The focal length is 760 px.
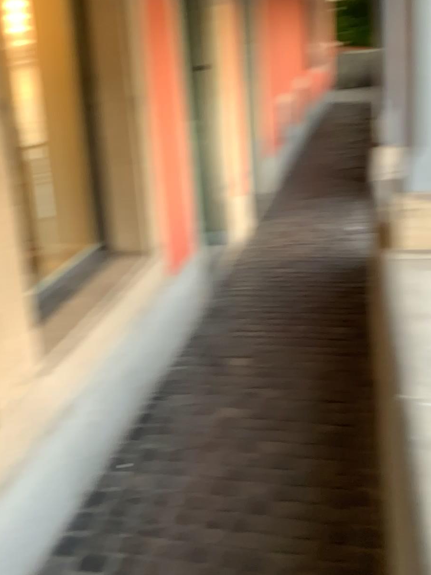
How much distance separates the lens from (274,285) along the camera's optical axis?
448 centimetres

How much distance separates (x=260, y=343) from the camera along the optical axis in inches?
145

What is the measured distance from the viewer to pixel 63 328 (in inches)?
102

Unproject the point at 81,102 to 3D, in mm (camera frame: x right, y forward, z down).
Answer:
(-596, 3314, -821)

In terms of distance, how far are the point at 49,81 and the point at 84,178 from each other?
0.46 m

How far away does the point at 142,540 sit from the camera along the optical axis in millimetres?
2295

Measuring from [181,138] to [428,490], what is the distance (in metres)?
2.73

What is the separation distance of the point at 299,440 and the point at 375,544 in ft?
1.97

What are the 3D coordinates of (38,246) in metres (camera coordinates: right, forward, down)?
(-0.81, 3.45, -0.19)

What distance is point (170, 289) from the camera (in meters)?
3.57

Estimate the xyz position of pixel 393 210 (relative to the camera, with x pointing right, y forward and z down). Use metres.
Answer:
(0.58, 2.52, -0.25)

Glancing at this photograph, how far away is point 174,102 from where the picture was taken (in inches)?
140

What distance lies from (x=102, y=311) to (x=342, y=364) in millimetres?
1171

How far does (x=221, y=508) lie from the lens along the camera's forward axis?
243 centimetres

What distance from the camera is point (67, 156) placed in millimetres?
3413

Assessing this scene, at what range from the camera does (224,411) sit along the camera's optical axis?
9.95ft

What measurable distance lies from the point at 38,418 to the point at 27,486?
19 cm
